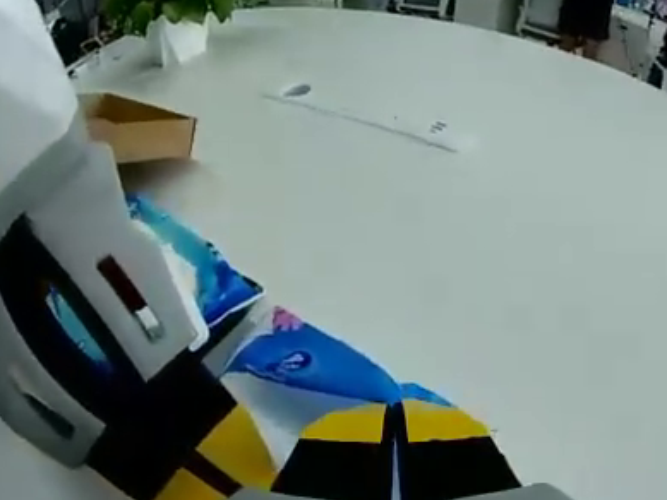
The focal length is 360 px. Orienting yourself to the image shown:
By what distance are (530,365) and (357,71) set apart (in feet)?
1.583

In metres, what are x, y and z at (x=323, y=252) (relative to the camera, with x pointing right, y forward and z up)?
(-0.007, 0.257, -0.002)

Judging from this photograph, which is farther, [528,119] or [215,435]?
[528,119]

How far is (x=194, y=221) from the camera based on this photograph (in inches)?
11.72

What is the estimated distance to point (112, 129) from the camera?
25.8 cm

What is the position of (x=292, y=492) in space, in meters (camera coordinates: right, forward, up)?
(-0.011, 0.064, -0.051)

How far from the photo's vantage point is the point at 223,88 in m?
0.517

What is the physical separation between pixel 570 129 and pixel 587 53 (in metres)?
2.382

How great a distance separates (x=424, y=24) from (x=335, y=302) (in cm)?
80.7

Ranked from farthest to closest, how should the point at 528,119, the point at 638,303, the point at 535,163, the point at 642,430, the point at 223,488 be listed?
the point at 528,119
the point at 535,163
the point at 638,303
the point at 642,430
the point at 223,488

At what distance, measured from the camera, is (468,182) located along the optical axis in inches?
11.69

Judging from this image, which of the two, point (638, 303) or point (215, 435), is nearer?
point (215, 435)

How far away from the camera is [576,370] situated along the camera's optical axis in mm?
169

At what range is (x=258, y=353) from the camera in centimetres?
16.5

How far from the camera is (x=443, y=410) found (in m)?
0.093

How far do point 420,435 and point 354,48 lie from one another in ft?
2.204

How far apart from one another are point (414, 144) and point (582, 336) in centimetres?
24.2

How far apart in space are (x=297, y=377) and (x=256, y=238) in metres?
0.146

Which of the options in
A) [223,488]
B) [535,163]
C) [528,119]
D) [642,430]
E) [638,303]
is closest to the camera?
[223,488]

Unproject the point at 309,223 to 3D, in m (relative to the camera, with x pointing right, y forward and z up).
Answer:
(-0.019, 0.280, 0.020)

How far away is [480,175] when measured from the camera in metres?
0.301

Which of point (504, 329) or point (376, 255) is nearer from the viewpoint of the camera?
point (504, 329)

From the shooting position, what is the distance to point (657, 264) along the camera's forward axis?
207 millimetres
